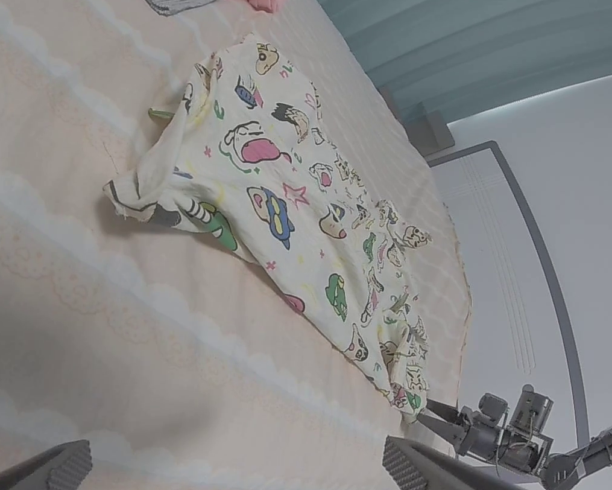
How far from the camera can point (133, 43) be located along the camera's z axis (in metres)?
0.180

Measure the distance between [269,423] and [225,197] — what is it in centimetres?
15.3

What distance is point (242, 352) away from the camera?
0.187m

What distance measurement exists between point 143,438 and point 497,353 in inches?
46.79

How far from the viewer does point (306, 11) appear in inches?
29.93

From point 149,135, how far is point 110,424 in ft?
0.530

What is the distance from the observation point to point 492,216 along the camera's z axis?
4.324ft

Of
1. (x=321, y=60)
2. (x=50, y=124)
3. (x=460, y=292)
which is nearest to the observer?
(x=50, y=124)

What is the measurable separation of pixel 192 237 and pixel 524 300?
125.5 centimetres

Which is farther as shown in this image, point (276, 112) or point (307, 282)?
point (276, 112)

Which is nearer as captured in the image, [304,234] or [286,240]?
[286,240]

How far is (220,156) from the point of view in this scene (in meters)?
0.202

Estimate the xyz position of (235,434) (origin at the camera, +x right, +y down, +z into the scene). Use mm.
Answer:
(-39, 115, 165)

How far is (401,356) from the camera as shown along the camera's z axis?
413mm

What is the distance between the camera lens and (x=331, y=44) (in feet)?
2.817

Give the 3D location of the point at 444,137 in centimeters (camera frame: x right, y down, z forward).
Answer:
(78.0, -60.2, 171.4)

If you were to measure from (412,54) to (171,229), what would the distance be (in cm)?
179.9

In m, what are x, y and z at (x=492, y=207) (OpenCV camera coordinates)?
(0.833, -0.180, 1.344)

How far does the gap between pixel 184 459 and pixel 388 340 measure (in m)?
0.337

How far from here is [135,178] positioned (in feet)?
0.390

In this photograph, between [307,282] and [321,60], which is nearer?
[307,282]

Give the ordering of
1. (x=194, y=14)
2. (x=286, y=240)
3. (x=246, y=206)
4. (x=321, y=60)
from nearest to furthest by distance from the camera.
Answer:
(x=246, y=206)
(x=286, y=240)
(x=194, y=14)
(x=321, y=60)

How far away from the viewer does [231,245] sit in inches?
7.41
